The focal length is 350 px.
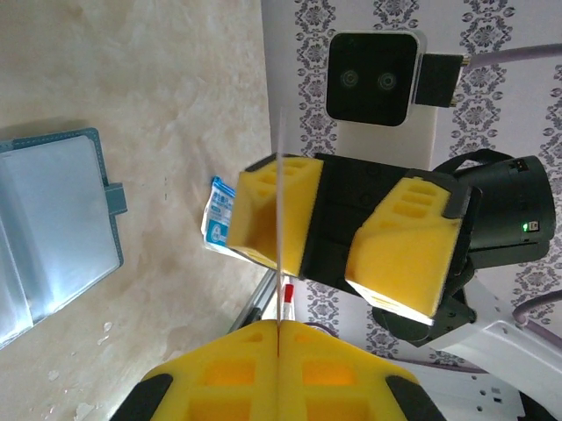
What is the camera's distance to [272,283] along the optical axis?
64.3 centimetres

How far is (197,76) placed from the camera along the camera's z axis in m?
0.365

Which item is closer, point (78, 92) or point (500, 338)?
point (78, 92)

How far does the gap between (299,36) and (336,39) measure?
494 millimetres

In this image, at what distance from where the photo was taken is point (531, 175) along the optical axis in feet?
0.681

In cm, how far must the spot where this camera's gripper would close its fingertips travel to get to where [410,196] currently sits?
7.3

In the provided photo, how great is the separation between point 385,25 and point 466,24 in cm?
12.2

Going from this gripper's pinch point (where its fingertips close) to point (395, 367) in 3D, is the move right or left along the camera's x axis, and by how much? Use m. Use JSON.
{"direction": "right", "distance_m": 0.023}

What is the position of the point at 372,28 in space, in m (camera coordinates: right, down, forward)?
(0.162, -0.307, 0.569)

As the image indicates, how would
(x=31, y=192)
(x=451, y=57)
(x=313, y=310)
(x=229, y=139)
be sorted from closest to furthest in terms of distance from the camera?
(x=451, y=57) < (x=31, y=192) < (x=229, y=139) < (x=313, y=310)

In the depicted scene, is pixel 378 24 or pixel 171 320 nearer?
pixel 171 320

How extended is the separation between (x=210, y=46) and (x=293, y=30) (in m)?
0.273

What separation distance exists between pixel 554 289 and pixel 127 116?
0.749 metres

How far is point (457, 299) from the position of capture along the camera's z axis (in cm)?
28.6

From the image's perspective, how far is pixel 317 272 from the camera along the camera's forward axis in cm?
18.5

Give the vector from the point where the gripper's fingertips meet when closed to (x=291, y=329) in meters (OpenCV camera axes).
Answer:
(0.003, -0.006, -0.010)

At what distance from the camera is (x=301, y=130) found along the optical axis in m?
0.656

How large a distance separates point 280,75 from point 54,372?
1.862 feet

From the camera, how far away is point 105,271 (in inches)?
9.28

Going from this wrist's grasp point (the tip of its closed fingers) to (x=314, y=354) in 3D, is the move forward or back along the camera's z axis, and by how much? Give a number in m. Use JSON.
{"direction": "back", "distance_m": 0.022}

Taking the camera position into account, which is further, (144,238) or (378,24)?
(378,24)

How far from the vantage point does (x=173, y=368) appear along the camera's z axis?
6.6cm

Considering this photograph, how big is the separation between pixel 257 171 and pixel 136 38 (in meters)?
0.206

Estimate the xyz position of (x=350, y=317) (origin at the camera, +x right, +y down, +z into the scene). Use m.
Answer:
(0.168, 0.230, 0.766)

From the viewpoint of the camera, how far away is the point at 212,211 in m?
0.402

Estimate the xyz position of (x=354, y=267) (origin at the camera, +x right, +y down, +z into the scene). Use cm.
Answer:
(2.3, 1.6, 10.1)

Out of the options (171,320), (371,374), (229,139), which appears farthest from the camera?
(229,139)
